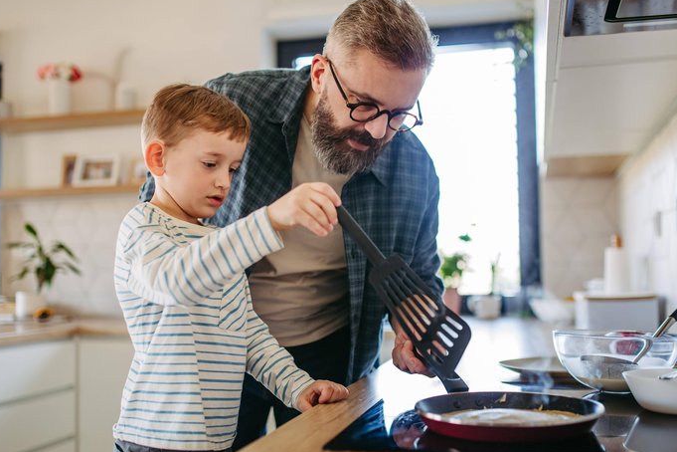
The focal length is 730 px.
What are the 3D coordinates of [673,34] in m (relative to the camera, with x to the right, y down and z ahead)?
(0.53, -0.30, 1.16)

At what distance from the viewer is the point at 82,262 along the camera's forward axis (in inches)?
136

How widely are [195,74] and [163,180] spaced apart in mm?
2331

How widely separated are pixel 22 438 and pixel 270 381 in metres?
1.78

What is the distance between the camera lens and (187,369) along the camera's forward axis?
1.03 m

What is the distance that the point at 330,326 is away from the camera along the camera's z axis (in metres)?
1.50

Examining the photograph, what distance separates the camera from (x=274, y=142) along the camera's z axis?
4.83 feet

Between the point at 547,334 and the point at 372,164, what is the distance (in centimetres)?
105

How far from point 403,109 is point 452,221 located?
203 centimetres

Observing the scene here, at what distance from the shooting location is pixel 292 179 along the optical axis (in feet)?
4.88

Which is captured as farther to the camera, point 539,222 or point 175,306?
point 539,222

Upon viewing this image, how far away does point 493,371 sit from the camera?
51.7 inches

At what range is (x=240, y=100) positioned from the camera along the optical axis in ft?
4.92

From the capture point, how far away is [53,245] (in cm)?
347

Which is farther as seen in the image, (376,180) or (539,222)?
(539,222)

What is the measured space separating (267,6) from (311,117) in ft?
6.54

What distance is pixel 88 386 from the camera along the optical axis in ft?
9.04

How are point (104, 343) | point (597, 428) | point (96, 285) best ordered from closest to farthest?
point (597, 428), point (104, 343), point (96, 285)

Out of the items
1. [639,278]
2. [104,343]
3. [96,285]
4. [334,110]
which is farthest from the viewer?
[96,285]

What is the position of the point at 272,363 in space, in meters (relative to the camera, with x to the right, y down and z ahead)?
(-0.10, 0.22, 1.14)

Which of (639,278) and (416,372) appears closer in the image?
(416,372)

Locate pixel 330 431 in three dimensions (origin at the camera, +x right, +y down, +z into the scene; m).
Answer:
(-0.01, 0.22, 0.79)

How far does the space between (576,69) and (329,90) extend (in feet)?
1.54
